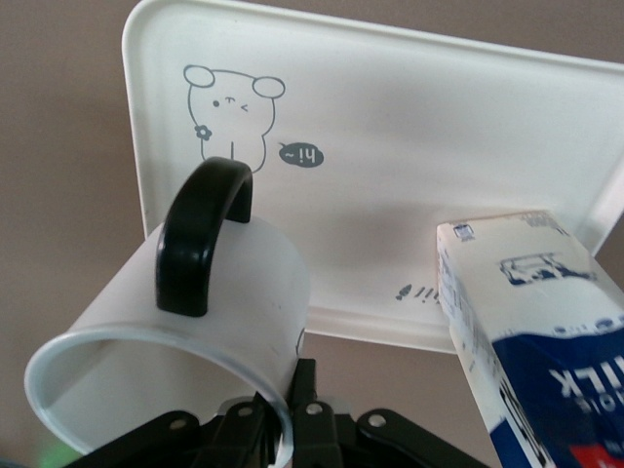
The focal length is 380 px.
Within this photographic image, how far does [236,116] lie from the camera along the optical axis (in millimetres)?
228

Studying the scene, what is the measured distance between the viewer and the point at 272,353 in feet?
0.416

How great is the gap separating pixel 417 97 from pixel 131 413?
0.710ft

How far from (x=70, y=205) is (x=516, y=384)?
11.70 inches

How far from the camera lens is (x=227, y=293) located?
12.7 centimetres

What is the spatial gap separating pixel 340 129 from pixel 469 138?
7.7cm

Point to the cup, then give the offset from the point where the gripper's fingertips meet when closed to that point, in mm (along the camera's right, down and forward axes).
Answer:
(180, 335), offset (-28, -34, -56)

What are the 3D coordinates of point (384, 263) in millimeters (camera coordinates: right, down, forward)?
(51, 19, 275)

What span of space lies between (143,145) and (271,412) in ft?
0.616

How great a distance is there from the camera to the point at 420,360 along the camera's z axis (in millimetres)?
325

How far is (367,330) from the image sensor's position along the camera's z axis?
0.308 metres

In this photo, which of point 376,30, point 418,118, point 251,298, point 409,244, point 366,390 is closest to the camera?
point 251,298

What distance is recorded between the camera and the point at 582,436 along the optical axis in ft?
0.435

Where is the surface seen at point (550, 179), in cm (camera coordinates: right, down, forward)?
(14.6, -3.6, 23.2)

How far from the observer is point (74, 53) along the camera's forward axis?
0.717 ft

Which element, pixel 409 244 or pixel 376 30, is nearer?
pixel 376 30

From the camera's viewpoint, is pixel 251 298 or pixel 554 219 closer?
pixel 251 298

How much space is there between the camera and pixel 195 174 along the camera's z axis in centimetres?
11.7
